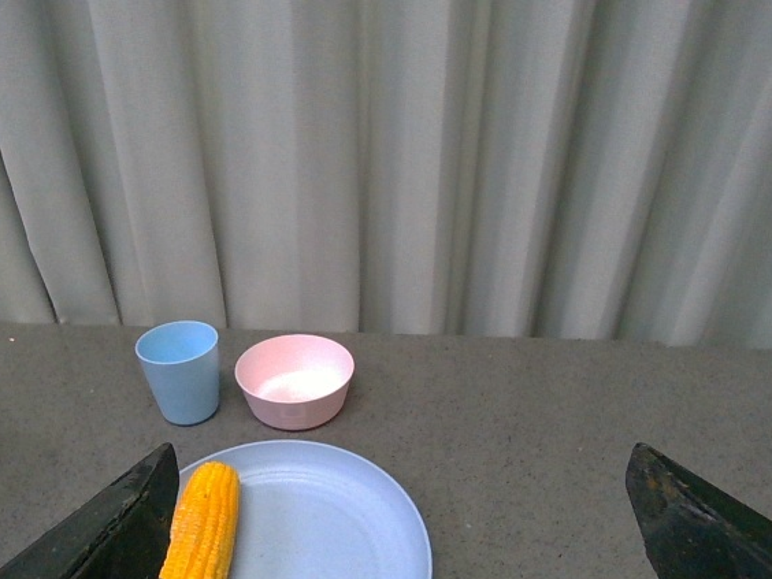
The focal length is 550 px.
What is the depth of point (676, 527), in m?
0.085
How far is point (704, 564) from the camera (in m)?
0.079
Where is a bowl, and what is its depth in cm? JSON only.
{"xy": [294, 378], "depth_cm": 59.5}
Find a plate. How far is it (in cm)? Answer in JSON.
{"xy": [319, 548], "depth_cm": 40.7}
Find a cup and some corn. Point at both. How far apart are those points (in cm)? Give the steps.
Cup: pixel (178, 371), depth ≈ 49.4 cm
Corn: pixel (193, 553), depth ≈ 35.2 cm
Offset in the image plane ≈ 12.1 cm
Depth offset = 49.4 - 35.2 = 14.2 cm
Total distance = √(offset in the image plane² + depth offset²) = √(12.1² + 14.2²) = 18.7 cm
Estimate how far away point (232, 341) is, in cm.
67.3
